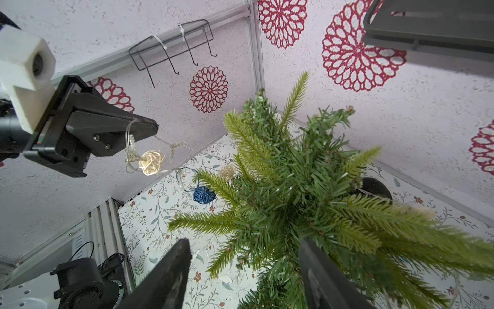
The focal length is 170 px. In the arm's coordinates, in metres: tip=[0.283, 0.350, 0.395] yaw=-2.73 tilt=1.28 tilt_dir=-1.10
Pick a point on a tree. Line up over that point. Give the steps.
Tree: pixel (289, 195)
Spot straight below the gripper: (272, 302)
Offset right in the picture ≈ 0.033 m
Offset up in the picture ≈ 0.066 m
Picture right, in the arm's axes = (cos(yaw), sin(yaw)) = (cos(-2.73), sin(-2.73)) = (-0.916, -0.400)
Picture up, in the arm's axes = (-sin(yaw), cos(yaw)) = (0.400, -0.916)
Move = offset right * picture right + offset up * picture up = 0.033 * (-0.916, -0.400) + 0.066 * (0.400, -0.916) = (-0.004, -0.074) m
Goal = tip + move = (0.283, 0.350) + (-0.004, -0.074) = (0.279, 0.276) m
Length of the move = sqrt((-0.004)^2 + (-0.074)^2) = 0.074 m
Lined up before moving (within 0.02 m)? 0.074 >= 0.02, so no
